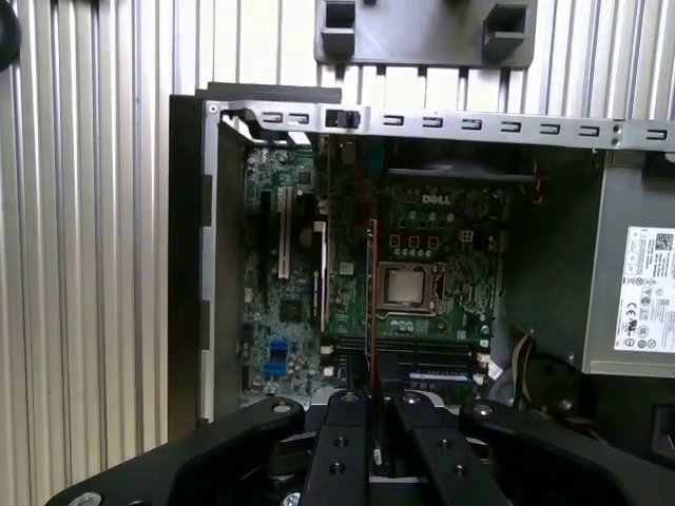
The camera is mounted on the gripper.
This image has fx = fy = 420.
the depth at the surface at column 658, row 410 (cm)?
26.9 cm.
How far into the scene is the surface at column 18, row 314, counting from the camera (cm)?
Roughly 43.2 cm.
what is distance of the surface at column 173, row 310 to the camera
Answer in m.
Roughly 0.253 m.
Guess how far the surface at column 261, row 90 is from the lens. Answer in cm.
Depth: 26.3 cm.
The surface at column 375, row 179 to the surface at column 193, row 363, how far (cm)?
Estimated: 23.3 cm.
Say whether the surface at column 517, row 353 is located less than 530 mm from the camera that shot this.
yes
